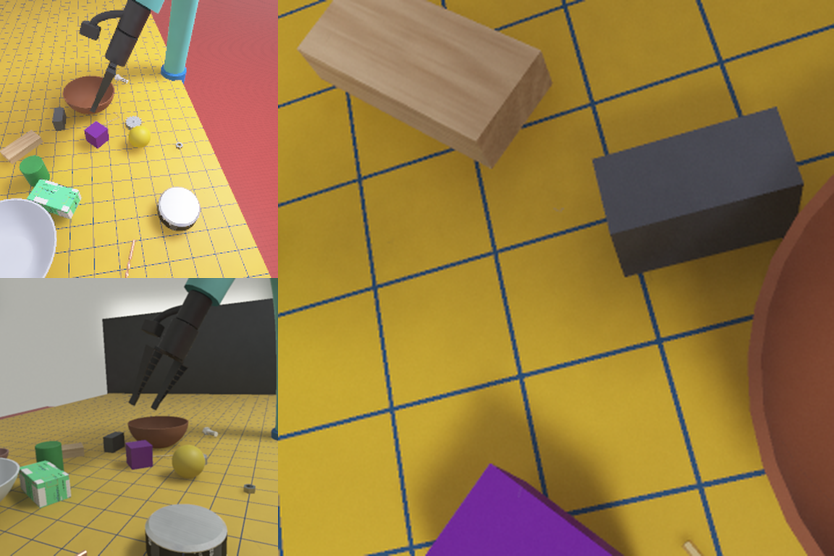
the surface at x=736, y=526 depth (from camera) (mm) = 236
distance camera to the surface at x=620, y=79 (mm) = 295
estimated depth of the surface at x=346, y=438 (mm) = 267
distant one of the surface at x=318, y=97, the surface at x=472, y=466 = surface at x=318, y=97
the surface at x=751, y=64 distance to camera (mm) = 287
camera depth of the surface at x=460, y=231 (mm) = 286
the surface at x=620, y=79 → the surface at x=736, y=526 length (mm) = 156
